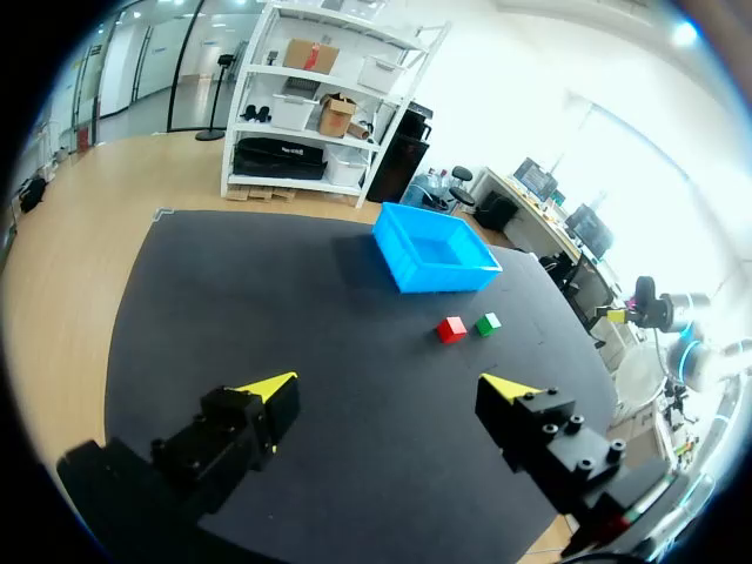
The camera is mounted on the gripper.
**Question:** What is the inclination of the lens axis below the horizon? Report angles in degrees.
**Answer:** roughly 42 deg

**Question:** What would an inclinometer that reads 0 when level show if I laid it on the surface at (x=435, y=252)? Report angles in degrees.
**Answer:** roughly 1 deg

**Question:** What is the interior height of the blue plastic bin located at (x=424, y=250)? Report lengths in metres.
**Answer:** roughly 0.067 m

